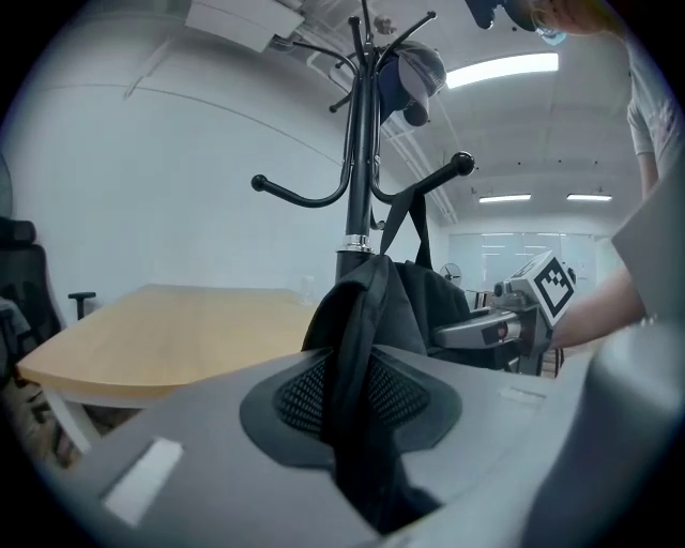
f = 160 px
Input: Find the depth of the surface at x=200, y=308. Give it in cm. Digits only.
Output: 50.0
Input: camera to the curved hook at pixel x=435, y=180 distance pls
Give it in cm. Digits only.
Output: 13.0
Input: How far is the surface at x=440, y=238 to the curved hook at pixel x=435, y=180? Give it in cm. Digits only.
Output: 502.5
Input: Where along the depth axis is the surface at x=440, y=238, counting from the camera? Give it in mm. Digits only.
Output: 4269
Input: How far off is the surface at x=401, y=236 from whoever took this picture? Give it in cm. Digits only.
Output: 257.5
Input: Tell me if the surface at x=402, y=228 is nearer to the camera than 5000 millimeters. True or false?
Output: True
